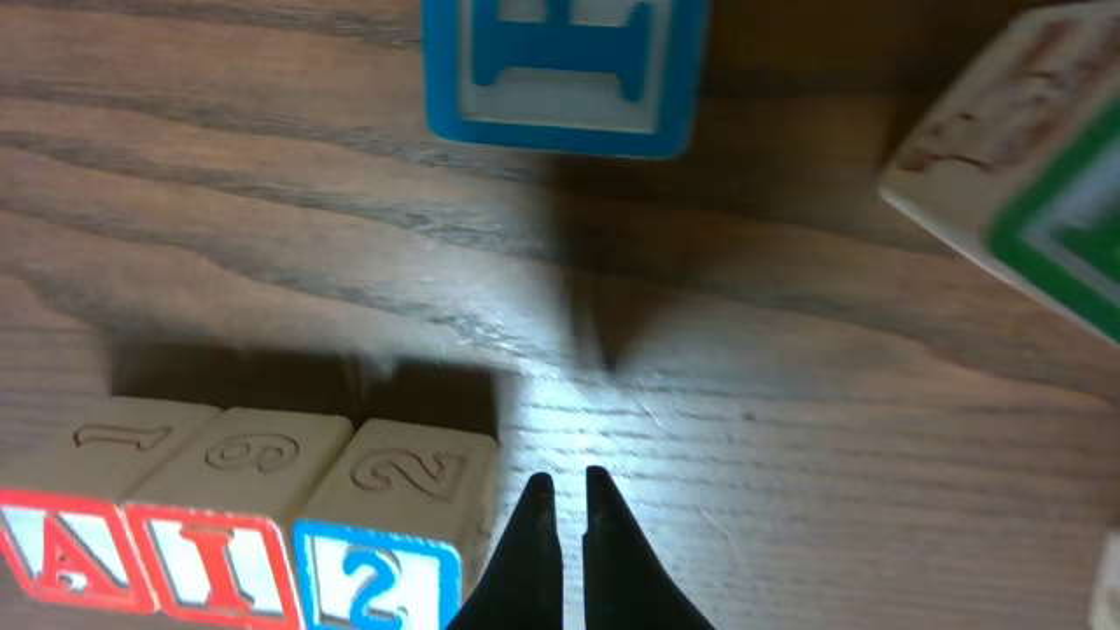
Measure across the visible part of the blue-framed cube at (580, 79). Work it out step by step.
Physical size ≈ 3.0 cm
Opposite edges: (424, 79), (697, 79)
Size in the image = 697 - 424 = 273 px
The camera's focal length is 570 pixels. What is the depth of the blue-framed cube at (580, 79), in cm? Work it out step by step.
Depth = focal length · physical size / size in the image = 570 · 3.0 / 273 = 6.3 cm
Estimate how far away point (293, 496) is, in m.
0.10
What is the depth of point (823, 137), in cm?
8.9
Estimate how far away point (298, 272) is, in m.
0.11
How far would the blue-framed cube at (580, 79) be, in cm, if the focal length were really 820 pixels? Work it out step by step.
Depth = focal length · physical size / size in the image = 820 · 3.0 / 273 = 9.0 cm
